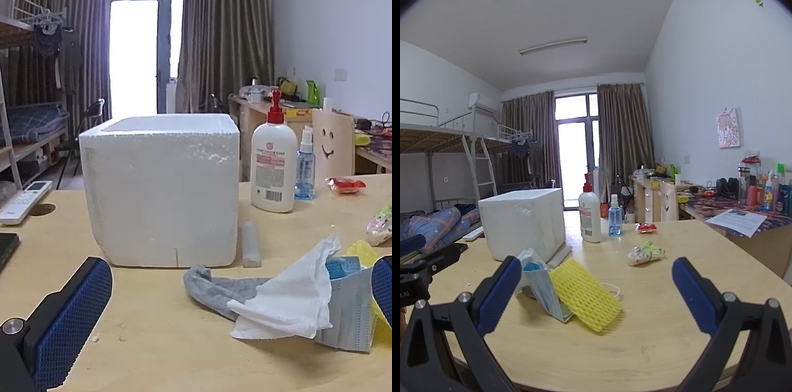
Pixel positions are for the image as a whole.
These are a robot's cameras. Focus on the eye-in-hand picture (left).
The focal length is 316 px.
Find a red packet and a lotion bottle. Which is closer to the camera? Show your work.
Red packet: at (346, 185), depth ≈ 59.0 cm
Lotion bottle: at (273, 164), depth ≈ 49.1 cm
Compare the depths: 49.1 < 59.0
Closer to the camera: lotion bottle
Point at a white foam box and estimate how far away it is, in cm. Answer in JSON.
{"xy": [162, 190], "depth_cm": 32.2}
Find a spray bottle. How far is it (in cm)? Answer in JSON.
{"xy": [305, 171], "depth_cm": 56.1}
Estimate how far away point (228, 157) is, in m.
0.322
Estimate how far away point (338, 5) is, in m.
2.054
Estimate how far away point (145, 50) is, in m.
3.514
